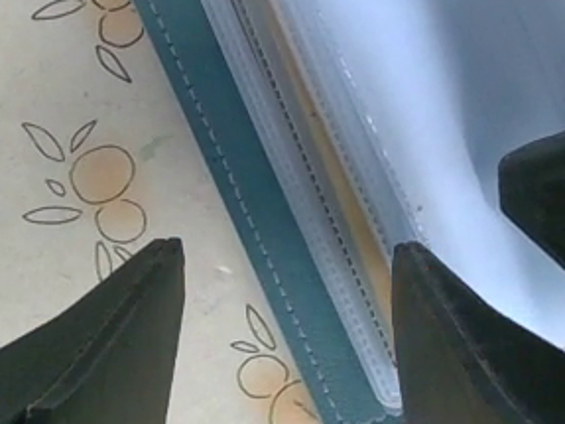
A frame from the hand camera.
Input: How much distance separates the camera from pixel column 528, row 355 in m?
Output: Roughly 0.093 meters
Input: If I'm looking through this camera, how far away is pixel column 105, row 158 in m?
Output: Roughly 0.168 meters
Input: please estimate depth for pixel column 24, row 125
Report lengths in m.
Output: Roughly 0.167 meters
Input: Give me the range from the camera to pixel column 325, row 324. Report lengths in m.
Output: Roughly 0.166 meters
